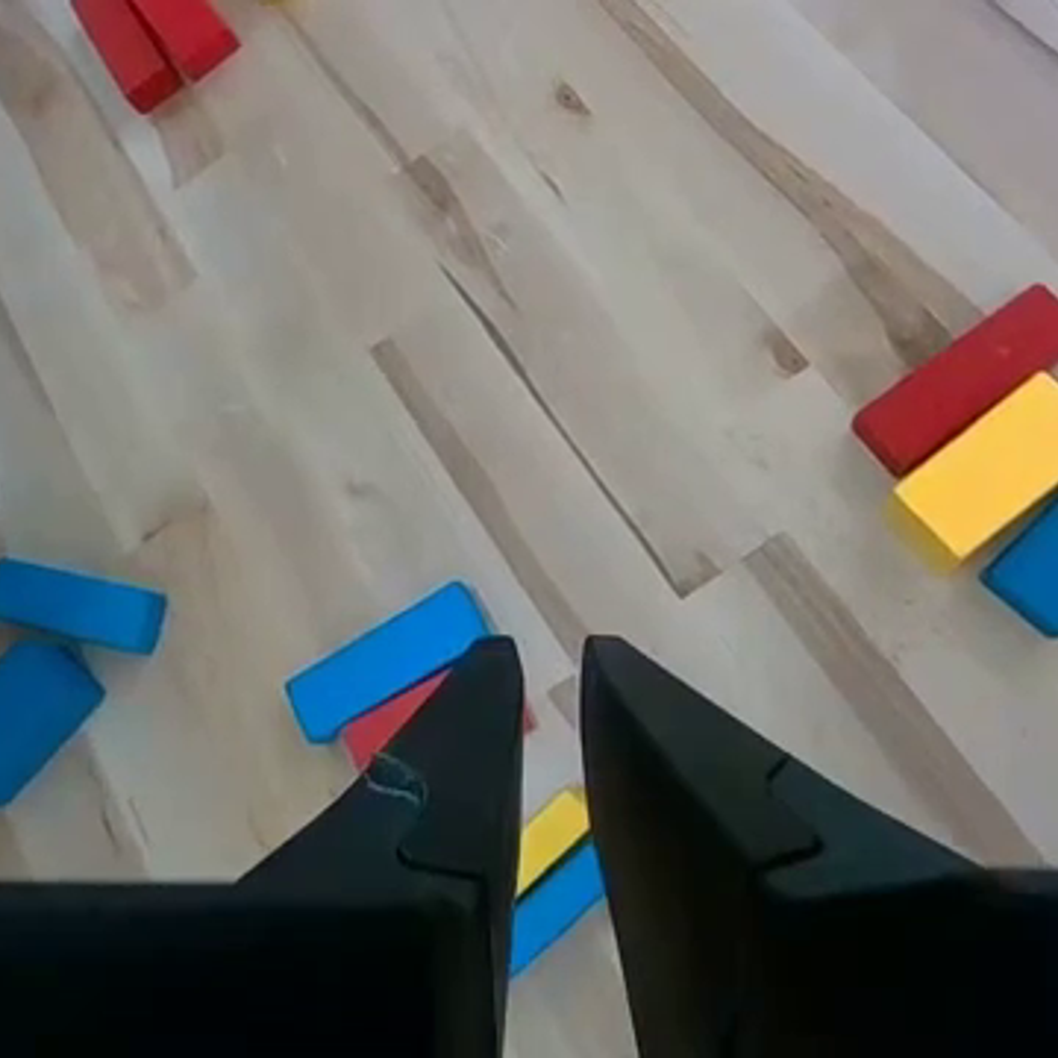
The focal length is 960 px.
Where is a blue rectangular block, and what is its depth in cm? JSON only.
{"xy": [418, 642], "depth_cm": 33.9}
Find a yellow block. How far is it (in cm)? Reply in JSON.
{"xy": [1041, 436], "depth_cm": 29.1}
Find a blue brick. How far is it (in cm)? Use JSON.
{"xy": [101, 612], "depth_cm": 37.5}
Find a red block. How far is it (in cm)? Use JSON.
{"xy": [1033, 333], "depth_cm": 31.5}
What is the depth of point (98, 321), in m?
0.429
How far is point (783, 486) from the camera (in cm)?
33.6
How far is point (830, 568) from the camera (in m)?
0.325
